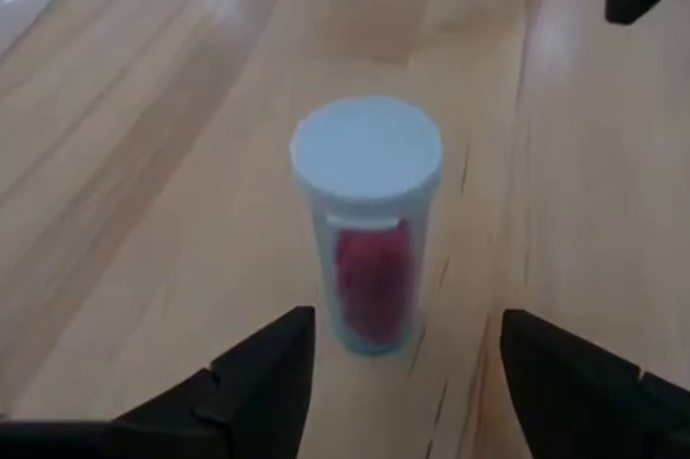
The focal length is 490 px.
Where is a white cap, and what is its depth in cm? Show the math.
Location: (366, 143)
Edge pixels: (291, 156), (441, 156)
Span in pixels = 441 - 291 = 150 px
Actual span ≈ 2.7 cm
Depth = focal length * actual span / span in pixels = 490 * 2.7 / 150 = 8.8 cm
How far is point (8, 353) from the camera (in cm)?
12.9
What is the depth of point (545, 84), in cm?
19.7
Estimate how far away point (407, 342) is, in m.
0.13
